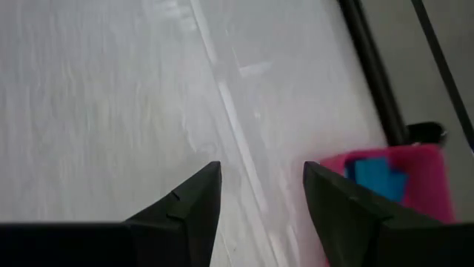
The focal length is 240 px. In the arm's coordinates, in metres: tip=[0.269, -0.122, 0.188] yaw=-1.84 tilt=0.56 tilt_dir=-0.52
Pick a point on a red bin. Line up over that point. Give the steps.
Red bin: pixel (426, 178)
Where the gripper would land: (222, 178)
Error right in the picture: about 0.234 m
Error up in the picture: about -0.001 m
Picture right, in the arm's axes = (cos(yaw), sin(yaw)) = (cos(-1.84), sin(-1.84)) = (-0.266, -0.964)
Picture up, in the arm's axes = (-sin(yaw), cos(yaw)) = (0.964, -0.266)
Move = error right * picture right + error up * picture up = 0.234 * (-0.266, -0.964) + (-0.001) * (0.964, -0.266) = (-0.063, -0.225) m
Target = tip + move = (0.269, -0.122) + (-0.063, -0.225) = (0.206, -0.347) m
Distance to move = sqrt((-0.063)^2 + (-0.225)^2) = 0.234 m
Lined up before moving (within 0.02 m)? 0.234 >= 0.02, so no
